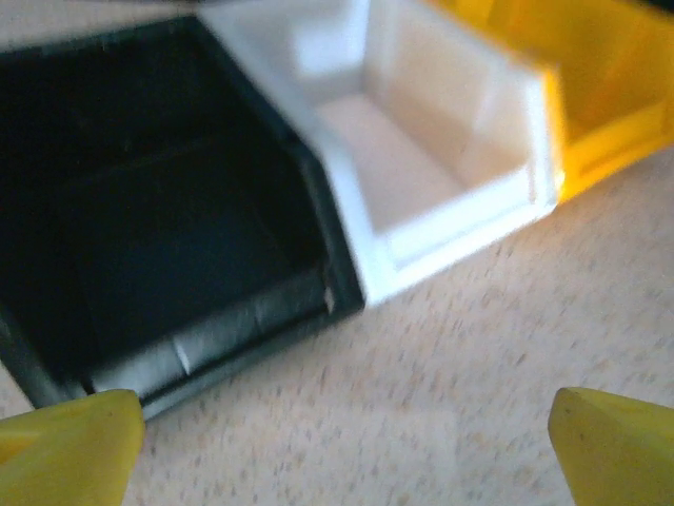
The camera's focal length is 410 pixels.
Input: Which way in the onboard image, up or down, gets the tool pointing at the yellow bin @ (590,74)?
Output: up
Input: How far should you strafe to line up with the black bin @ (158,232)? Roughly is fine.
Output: left 10 centimetres
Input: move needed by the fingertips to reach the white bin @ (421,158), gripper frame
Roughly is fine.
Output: right 5 centimetres, up 1 centimetre, forward 21 centimetres
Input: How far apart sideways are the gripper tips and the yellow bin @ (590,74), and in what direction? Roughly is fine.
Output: right 17 centimetres
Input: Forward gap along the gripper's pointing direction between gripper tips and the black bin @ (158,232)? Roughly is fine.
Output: 14 centimetres
